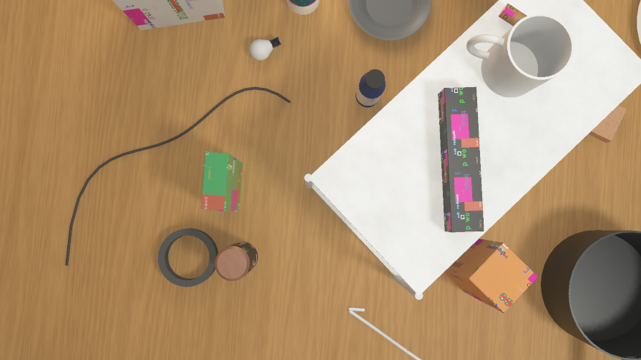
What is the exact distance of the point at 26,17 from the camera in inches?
39.69

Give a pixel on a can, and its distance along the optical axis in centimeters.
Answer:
[236, 261], 85.5 centimeters

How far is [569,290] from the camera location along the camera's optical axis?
0.877 metres

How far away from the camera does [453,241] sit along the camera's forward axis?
77.4cm

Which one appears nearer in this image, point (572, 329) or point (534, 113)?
point (534, 113)

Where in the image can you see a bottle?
(370, 88)

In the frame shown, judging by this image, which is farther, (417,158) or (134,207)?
(134,207)

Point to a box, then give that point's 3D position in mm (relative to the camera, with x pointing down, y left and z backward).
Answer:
(221,182), at (4, 145, -831)

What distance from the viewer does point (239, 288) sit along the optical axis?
0.985 metres

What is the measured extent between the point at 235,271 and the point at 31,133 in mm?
460

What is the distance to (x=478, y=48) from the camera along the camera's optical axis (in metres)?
0.790

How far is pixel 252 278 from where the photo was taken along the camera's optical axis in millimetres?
986

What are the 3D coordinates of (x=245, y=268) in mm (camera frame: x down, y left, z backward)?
(133, 114, -854)

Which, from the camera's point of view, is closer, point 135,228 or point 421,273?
point 421,273

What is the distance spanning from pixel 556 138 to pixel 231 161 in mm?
470

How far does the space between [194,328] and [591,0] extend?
3.010ft

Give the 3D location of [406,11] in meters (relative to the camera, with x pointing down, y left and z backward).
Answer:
(-0.302, -0.154, -1.012)

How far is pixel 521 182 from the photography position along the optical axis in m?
0.780

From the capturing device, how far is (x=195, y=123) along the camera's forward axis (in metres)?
0.997

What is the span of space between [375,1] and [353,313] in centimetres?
55.5
